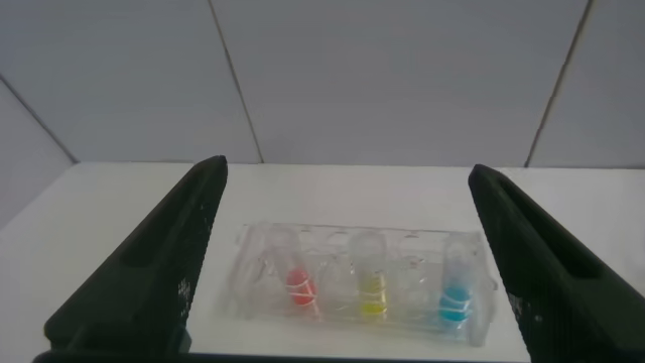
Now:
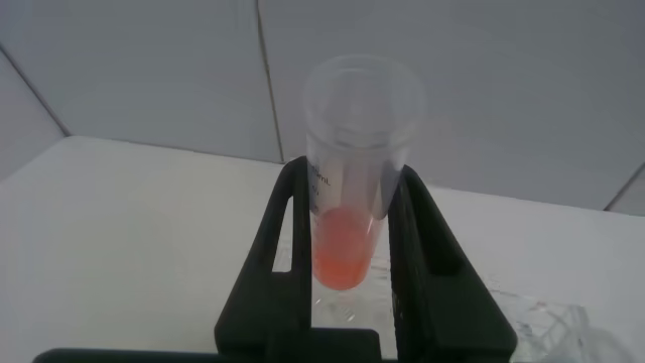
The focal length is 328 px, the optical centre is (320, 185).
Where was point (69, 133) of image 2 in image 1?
[76, 160]
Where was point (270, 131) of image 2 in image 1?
[246, 136]
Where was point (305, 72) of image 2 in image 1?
[266, 84]
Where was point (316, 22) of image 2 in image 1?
[268, 45]
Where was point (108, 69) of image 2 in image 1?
[106, 101]
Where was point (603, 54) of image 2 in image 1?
[484, 45]
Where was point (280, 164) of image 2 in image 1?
[259, 164]
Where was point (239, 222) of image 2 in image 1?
[229, 213]
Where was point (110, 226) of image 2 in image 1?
[123, 230]
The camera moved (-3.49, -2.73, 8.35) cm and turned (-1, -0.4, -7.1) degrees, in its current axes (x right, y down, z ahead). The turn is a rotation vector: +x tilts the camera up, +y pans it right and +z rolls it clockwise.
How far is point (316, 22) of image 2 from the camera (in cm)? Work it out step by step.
Same point in image 1: (268, 45)
Lens distortion: small
Without the rotation = (268, 45) rotated by (1, 0.4, 7.1) degrees = (288, 33)
Shift in x = 288 − 316 = -28 px
Pixels from centre = 288 − 320 = -32 px
Depth = (focal length × move right − pixels from centre × move ahead) / shift = (328 × (-3.49) − (-32) × 8.35) / (-28) = (-1144.72 − (-267.2)) / (-28) = -877.52 / (-28) = 31.3 cm
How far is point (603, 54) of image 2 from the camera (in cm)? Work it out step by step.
Same point in image 1: (484, 45)
Lens distortion: small
Without the rotation = (484, 45) rotated by (1, 0.4, 7.1) degrees = (505, 59)
Shift in x = 505 − 603 = -98 px
Pixels from centre = 505 − 320 = 185 px
Depth = (focal length × move right − pixels from centre × move ahead) / shift = (328 × (-3.49) − 185 × 8.35) / (-98) = (-1144.72 − 1544.75) / (-98) = -2689.47 / (-98) = 27.4 cm
